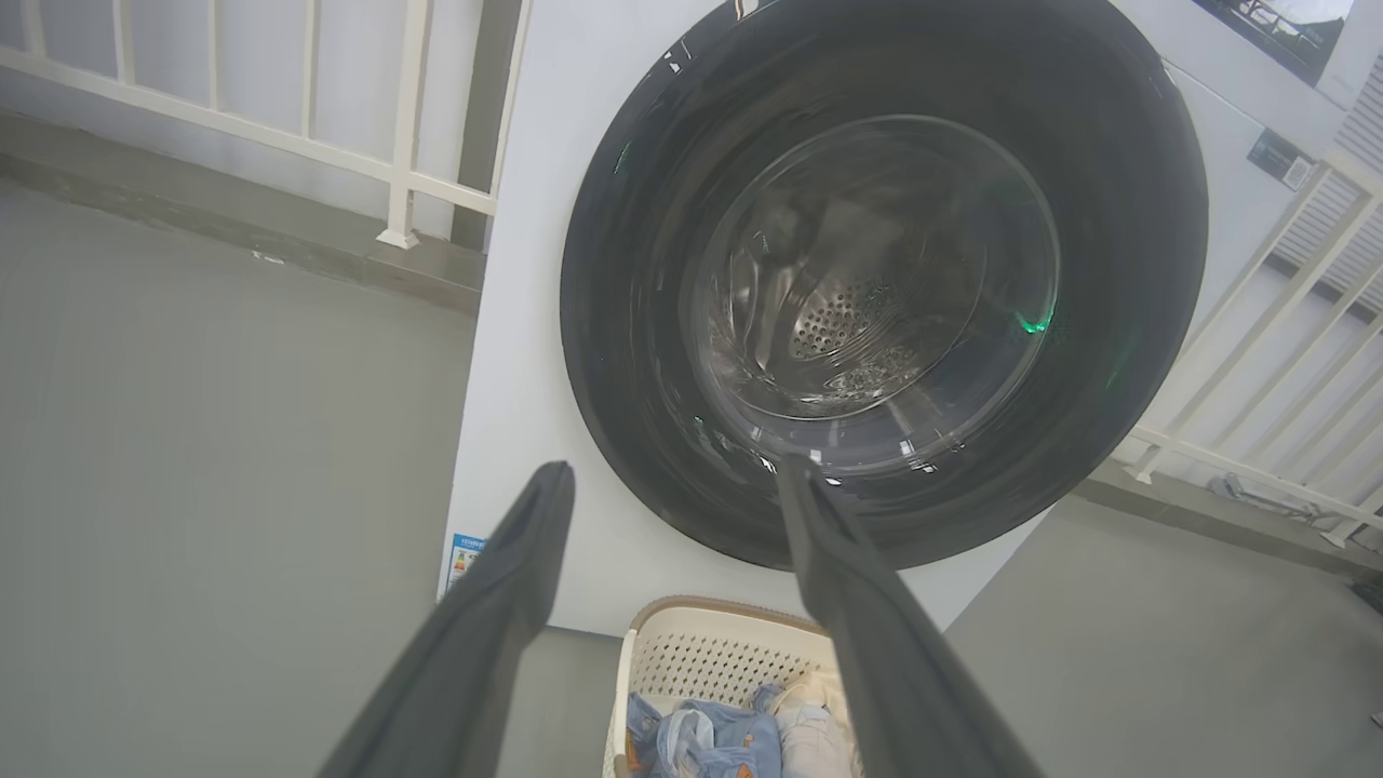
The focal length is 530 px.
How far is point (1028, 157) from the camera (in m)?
0.370
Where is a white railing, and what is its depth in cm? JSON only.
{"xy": [357, 162], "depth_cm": 115.9}
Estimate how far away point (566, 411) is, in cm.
46.4
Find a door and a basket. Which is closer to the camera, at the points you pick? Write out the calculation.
Door: at (636, 269), depth ~ 39.1 cm
Basket: at (702, 655), depth ~ 59.2 cm
Depths: 39.1 < 59.2
Closer: door
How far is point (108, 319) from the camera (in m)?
0.802
